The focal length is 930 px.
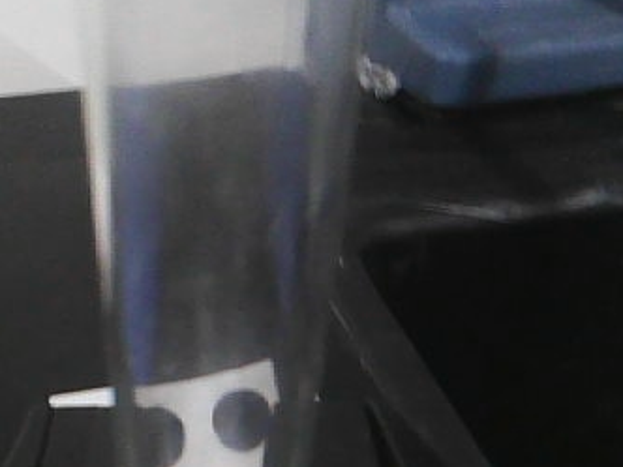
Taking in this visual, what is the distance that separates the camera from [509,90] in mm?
579

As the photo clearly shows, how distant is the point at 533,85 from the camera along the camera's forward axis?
582 mm

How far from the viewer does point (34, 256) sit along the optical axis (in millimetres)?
446

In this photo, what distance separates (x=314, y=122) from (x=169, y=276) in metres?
0.018

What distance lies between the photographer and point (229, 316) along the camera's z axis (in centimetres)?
8.0

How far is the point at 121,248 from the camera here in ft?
0.253

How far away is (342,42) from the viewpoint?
7.5 cm

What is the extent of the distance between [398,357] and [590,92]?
0.969 feet

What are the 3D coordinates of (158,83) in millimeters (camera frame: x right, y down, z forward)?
(-12, -11, 70)

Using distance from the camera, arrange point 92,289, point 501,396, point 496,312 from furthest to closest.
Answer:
point 501,396, point 496,312, point 92,289

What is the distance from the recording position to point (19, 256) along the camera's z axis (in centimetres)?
44.6

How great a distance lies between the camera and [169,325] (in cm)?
8.0

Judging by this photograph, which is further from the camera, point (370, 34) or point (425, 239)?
point (370, 34)

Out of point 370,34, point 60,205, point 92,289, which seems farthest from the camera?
point 370,34

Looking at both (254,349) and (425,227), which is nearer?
(254,349)

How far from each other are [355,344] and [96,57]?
343 millimetres

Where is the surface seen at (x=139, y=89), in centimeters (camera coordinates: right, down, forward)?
(-1.3, -1.1, 7.0)

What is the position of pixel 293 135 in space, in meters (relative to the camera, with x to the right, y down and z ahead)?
(-0.001, -0.008, 0.074)

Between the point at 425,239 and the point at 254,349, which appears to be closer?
the point at 254,349

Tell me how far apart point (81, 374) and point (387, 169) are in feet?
0.751

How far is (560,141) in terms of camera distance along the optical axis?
575 mm

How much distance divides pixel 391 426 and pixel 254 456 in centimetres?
2.0

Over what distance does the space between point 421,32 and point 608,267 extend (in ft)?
0.578
